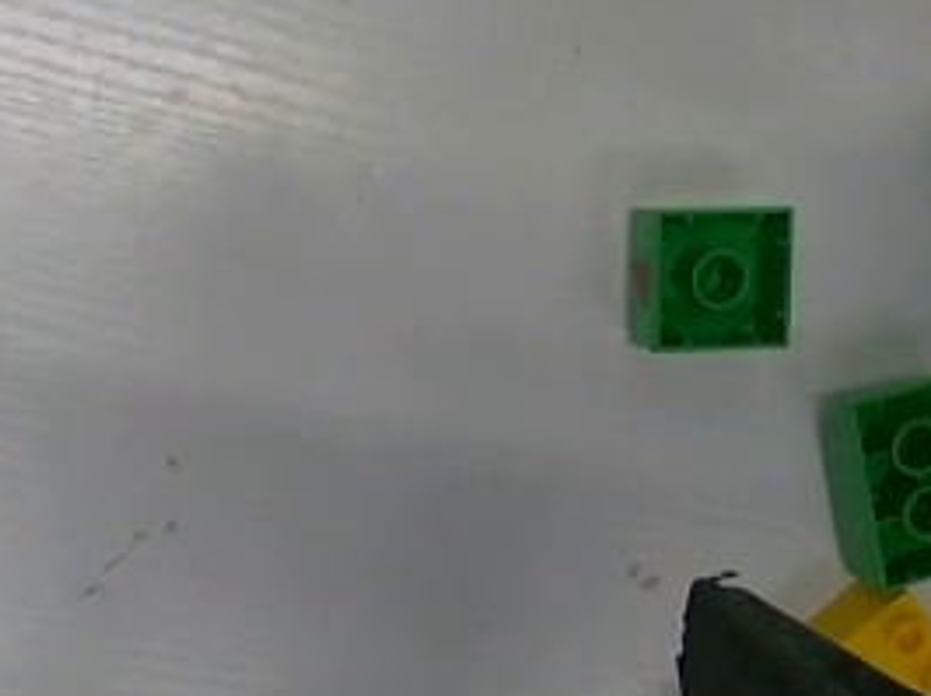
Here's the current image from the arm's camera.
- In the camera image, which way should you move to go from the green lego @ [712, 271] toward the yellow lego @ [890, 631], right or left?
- Right.
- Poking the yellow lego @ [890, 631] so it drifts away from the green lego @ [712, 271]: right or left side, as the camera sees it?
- Left.
